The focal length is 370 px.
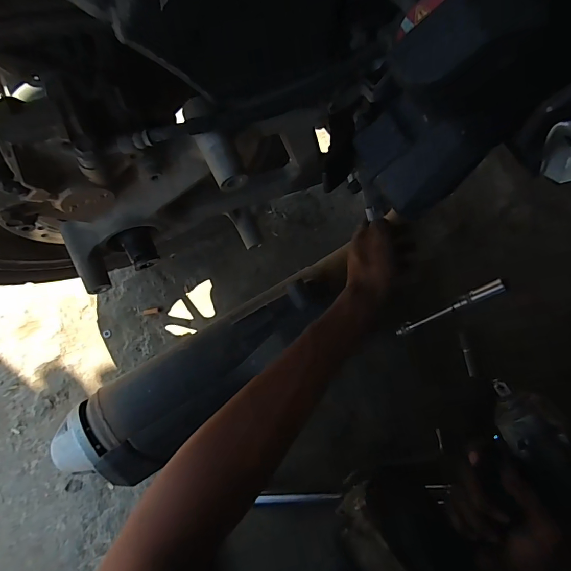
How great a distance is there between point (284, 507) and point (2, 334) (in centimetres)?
54.5

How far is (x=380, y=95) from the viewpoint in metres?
0.304

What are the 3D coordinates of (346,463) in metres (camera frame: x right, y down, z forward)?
(0.093, 0.272, 0.570)

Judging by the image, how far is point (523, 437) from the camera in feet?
1.146

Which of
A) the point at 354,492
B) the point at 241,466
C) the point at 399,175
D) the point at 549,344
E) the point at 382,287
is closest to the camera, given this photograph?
the point at 241,466

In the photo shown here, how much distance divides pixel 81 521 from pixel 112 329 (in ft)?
0.955

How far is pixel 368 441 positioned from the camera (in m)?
0.576

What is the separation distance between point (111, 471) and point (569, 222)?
88.6 cm

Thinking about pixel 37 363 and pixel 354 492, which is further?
pixel 37 363

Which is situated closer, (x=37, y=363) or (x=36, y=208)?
(x=36, y=208)

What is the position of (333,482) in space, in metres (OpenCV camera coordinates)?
(0.072, 0.296, 0.559)

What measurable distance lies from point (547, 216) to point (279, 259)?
0.541m

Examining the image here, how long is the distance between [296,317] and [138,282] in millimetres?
324

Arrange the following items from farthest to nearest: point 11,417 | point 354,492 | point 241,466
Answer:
point 11,417
point 354,492
point 241,466

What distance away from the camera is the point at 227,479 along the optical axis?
274 millimetres

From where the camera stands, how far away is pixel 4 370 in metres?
0.611

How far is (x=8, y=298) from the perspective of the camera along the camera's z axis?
0.637 m

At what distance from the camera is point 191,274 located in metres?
0.659

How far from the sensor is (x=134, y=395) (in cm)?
44.6

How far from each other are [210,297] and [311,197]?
25.9 centimetres

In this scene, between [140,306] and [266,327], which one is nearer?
[266,327]

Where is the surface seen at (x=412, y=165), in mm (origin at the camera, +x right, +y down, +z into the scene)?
(106, -100, 310)

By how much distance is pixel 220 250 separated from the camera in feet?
2.157
